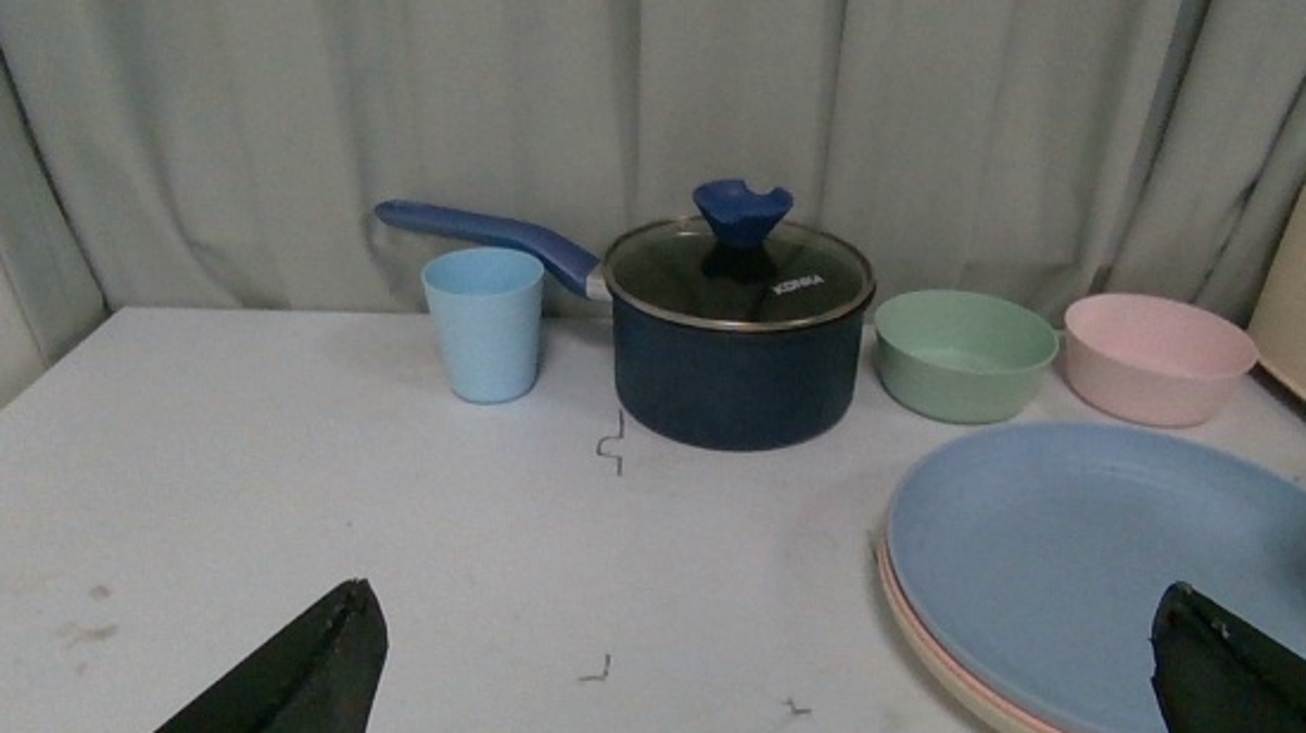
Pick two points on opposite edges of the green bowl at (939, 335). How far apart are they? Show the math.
Real size ~ 11.2 cm
Opposite edges: (877, 357), (1053, 357)
Size in pixels = 1053 - 877 = 176 px
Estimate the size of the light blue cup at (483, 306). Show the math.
Real size ~ 10.2 cm
Opposite edges: (483, 247), (483, 402)
Size in pixels = 402 - 247 = 155 px
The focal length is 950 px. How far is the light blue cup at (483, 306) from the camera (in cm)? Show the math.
Distance from the camera = focal length * real size / size in pixels = 950 * 10.2 / 155 = 62.5 cm
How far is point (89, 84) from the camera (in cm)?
59.7
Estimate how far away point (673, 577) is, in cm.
48.0
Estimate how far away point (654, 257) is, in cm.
59.8
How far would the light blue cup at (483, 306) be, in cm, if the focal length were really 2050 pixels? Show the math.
Distance from the camera = focal length * real size / size in pixels = 2050 * 10.2 / 155 = 134.9 cm
